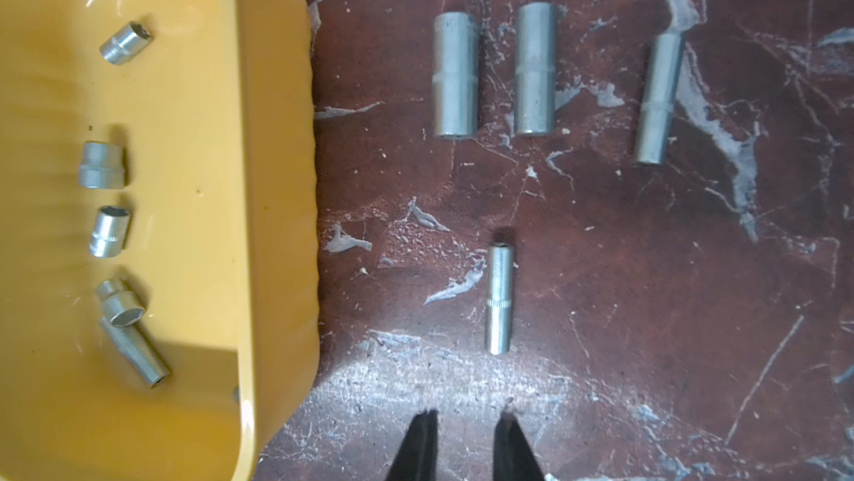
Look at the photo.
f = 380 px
Q1. fingertips to the thin socket at (535, 22) under 95 millimeters? Write 1 for yes and 0 for no.
A1. 0

Q2. i need the depth for the short socket at (120, 307)
A2. 208 millimeters

Q3. Can you confirm the short socket at (120, 307) lies to the right of the end effector? Write 1 for yes and 0 for no.
A3. 0

Q4. How much further along its pointing direction must the tool tip go to reach the level of the slim silver steel socket at (502, 253)?
A4. 83 millimeters

Q5. How far does the slim silver steel socket at (502, 253) sit to either side of the jaws?
A5. 17 millimeters right

